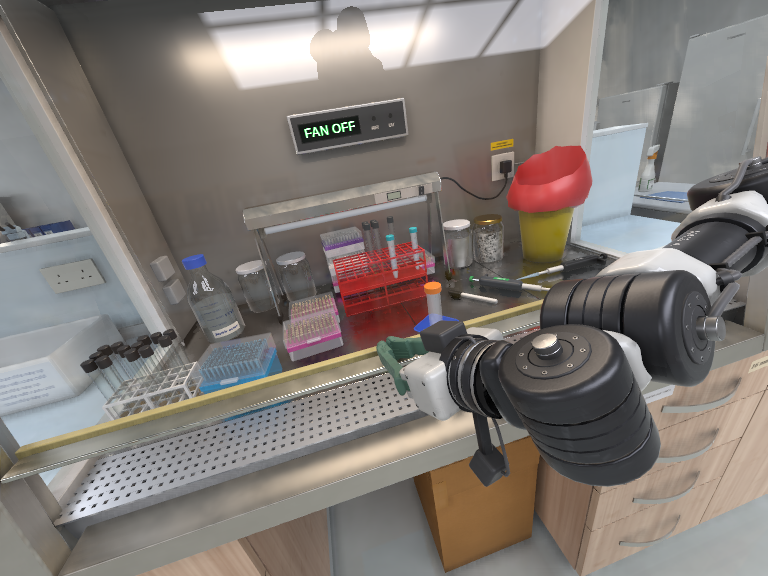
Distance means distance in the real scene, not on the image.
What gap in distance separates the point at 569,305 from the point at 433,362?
119mm

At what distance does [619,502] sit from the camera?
76.0 cm

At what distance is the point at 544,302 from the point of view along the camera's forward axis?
0.822ft

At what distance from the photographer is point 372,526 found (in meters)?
1.205

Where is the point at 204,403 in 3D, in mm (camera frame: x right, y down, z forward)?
(-244, 157, 407)

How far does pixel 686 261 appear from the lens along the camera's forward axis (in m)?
0.226

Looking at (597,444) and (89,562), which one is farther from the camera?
(89,562)

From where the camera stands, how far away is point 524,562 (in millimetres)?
1033

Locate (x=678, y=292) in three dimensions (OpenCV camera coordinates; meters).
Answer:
(0.181, 0.003, 0.185)

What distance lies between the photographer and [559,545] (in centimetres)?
95.9

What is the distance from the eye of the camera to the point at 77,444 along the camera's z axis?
377mm

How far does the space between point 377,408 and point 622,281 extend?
40.7 centimetres

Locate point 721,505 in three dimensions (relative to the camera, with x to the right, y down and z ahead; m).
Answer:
(1.059, 0.682, 0.940)

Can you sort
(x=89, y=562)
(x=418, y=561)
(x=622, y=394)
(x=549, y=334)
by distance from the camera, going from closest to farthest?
1. (x=622, y=394)
2. (x=549, y=334)
3. (x=89, y=562)
4. (x=418, y=561)

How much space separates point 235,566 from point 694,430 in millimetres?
1014

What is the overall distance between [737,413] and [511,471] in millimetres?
561

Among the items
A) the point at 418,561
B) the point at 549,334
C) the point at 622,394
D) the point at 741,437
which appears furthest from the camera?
the point at 418,561

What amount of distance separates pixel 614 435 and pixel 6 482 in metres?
0.612

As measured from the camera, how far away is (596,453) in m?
0.166

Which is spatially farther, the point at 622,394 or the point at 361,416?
the point at 361,416

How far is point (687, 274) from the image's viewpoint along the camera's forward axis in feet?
0.639

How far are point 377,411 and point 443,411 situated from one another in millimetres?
276
